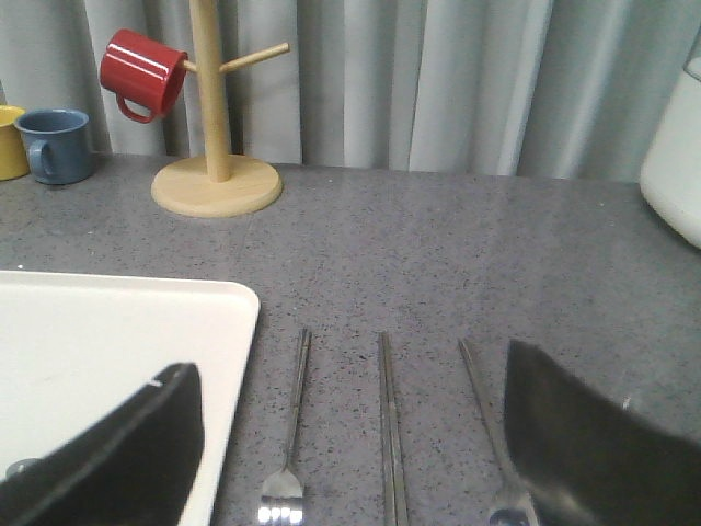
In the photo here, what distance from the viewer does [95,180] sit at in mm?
646

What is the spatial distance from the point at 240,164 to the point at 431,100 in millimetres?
250

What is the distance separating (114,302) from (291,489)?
23.2 cm

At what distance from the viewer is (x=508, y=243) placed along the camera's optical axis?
0.578 metres

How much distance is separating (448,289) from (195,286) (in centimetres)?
22.9

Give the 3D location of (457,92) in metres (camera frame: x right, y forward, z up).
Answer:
(0.135, 0.663, 0.193)

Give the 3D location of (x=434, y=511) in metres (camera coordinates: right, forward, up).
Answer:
(0.051, 0.321, -0.154)

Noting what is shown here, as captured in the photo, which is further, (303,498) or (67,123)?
(67,123)

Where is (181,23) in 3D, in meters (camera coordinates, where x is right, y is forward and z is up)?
(-0.193, 0.632, 0.263)

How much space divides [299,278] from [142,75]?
26.3cm

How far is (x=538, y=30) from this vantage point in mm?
620

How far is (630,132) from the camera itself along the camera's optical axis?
0.702 m

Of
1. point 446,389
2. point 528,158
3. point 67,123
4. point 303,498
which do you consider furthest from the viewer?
point 528,158

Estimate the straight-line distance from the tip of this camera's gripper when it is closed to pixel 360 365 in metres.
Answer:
0.305

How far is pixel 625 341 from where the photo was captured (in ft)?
1.492

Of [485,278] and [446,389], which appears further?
[485,278]

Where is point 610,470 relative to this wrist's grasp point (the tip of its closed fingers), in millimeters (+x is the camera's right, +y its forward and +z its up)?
(34, -40, 1)

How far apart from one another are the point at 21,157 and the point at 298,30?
0.356 metres

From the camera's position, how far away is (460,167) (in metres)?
0.723

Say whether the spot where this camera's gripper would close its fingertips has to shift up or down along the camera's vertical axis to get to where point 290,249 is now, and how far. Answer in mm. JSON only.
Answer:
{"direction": "up", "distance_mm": 33}

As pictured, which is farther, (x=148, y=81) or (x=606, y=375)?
(x=148, y=81)

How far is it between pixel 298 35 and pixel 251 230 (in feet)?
0.809

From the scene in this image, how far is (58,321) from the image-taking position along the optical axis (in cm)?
43.6

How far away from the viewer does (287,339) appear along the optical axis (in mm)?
437

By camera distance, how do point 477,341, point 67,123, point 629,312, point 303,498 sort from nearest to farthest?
point 303,498 < point 477,341 < point 629,312 < point 67,123

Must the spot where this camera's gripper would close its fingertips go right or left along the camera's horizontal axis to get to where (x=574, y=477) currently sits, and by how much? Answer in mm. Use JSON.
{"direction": "right", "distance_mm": 34}

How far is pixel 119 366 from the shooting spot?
40.0 centimetres
